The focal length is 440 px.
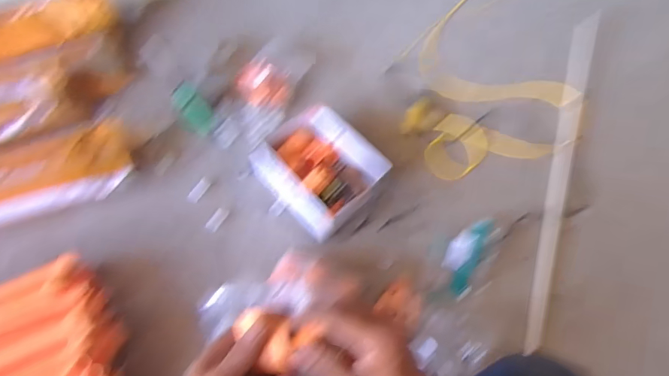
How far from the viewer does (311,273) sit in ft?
3.023

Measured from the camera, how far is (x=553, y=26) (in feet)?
4.558

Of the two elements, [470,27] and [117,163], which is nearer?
[117,163]

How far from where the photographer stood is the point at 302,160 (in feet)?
3.539

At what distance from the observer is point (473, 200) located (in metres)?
1.052

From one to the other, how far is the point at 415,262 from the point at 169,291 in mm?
586

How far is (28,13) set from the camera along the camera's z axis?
131.1cm

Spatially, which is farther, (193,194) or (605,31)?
(605,31)

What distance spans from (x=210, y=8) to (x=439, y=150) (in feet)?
2.640

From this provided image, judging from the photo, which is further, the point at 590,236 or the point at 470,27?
the point at 470,27

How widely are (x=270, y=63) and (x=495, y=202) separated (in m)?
0.697

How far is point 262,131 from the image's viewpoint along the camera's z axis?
3.982 feet

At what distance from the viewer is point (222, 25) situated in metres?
1.315

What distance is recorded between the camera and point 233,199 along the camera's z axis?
1138 millimetres

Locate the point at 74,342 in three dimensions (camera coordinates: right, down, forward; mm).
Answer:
(-501, 298, 844)

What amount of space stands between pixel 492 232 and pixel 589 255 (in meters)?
0.227

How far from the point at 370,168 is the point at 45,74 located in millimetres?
927

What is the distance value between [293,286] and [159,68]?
721mm

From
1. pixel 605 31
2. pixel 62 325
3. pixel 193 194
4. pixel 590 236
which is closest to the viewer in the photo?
pixel 62 325

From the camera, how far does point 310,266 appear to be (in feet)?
3.078

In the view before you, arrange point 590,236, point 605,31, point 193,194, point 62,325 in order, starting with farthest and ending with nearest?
point 605,31 → point 193,194 → point 590,236 → point 62,325

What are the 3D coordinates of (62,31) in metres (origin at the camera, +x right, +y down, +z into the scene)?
(-0.794, -0.457, 1.275)

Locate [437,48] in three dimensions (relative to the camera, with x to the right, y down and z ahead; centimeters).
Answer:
(31.9, -43.4, 136.2)
